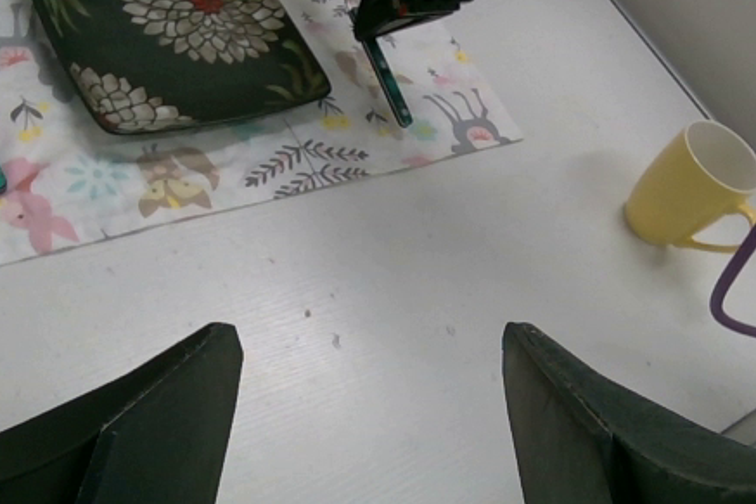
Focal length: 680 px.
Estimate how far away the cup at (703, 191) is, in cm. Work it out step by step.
True size ≈ 11.1 cm
Edges: (665, 245), (741, 139)
Apparent size = sqrt((741 - 665)^2 + (245 - 139)^2) = 130 px
Depth = focal length * true size / apparent size = 680 * 11.1 / 130 = 58.1 cm
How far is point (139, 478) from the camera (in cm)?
9.0
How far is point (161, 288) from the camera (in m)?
0.438
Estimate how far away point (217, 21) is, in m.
0.569
